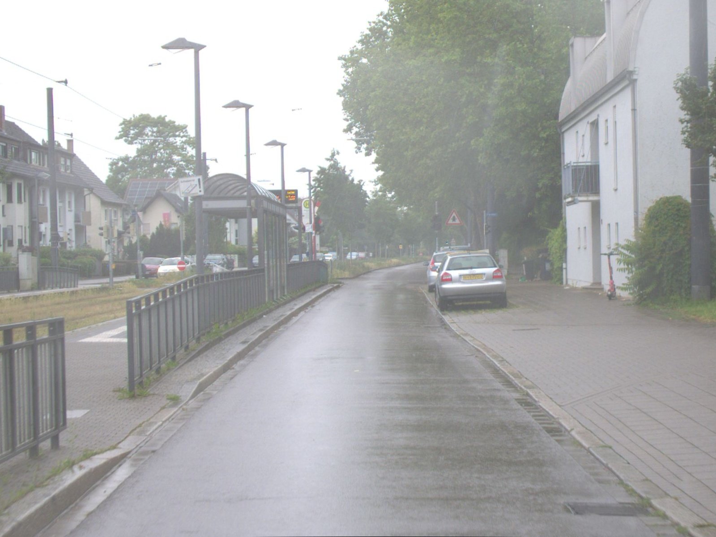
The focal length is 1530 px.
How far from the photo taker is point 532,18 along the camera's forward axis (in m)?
61.7

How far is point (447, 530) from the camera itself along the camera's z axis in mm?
8547

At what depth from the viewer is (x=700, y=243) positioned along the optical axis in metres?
33.3

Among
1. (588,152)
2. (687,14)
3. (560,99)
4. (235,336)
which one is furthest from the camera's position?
(560,99)

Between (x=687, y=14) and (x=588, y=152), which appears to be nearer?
(x=687, y=14)

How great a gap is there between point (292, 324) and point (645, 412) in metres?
16.7

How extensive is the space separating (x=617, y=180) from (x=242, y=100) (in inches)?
575

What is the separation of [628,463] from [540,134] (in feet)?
156

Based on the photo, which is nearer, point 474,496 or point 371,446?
point 474,496

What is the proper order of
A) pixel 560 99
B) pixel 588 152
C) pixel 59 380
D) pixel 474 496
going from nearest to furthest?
1. pixel 474 496
2. pixel 59 380
3. pixel 588 152
4. pixel 560 99

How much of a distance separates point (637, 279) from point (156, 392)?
2667cm

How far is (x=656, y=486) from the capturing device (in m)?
10.1

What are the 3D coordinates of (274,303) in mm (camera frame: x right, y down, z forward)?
(-1811, 755, 33115)

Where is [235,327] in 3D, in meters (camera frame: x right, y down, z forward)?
(-1.90, 0.91, 23.87)

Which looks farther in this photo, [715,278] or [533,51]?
[533,51]

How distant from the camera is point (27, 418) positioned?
10237mm

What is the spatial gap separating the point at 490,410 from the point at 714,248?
19.5 metres

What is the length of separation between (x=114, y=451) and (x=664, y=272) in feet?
80.1

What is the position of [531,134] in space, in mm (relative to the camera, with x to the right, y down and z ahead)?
(6981, -5333, 61578)

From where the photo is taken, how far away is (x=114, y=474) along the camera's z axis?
1020cm

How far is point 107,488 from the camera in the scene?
9718mm

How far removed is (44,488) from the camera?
9.02 meters

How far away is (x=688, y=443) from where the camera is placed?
11.9 meters
